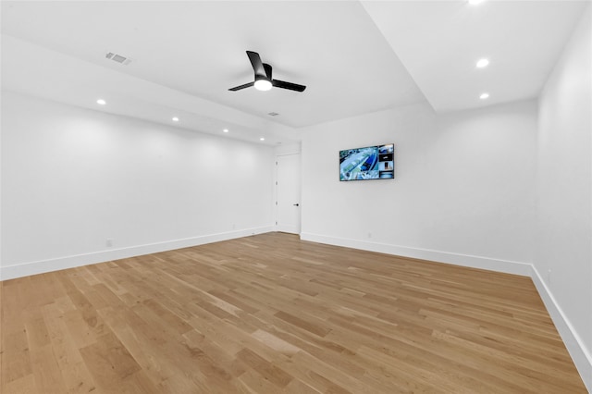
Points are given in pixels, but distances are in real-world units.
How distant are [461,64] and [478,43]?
40 centimetres

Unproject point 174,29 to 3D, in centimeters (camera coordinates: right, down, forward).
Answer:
(-131, -181, 252)

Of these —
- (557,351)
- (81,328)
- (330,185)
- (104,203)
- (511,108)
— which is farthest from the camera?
(330,185)

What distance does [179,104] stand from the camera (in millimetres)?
4184

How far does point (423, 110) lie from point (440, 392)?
460cm

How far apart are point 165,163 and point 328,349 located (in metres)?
5.23

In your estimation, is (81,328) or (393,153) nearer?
(81,328)

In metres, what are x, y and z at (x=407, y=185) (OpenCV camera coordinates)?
(2.32, -0.24, 4.84)

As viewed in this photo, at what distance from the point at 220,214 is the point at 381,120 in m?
4.73

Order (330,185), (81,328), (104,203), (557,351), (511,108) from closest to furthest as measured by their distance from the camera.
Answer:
1. (557,351)
2. (81,328)
3. (511,108)
4. (104,203)
5. (330,185)

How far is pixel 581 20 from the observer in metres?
1.94

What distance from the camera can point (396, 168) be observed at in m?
4.98

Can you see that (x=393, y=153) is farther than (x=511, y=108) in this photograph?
Yes

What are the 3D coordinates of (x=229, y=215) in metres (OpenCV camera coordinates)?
(-1.90, 0.52, 6.70)

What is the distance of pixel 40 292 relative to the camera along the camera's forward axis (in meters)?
3.12

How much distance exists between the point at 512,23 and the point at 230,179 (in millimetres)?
6119

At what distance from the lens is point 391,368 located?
1.77m

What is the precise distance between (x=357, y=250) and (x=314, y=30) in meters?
4.33

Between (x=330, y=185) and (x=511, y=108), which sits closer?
(x=511, y=108)

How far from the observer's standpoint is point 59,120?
13.4 feet

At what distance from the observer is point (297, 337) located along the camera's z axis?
2158 mm

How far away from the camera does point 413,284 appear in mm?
3389

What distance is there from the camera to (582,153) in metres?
1.84
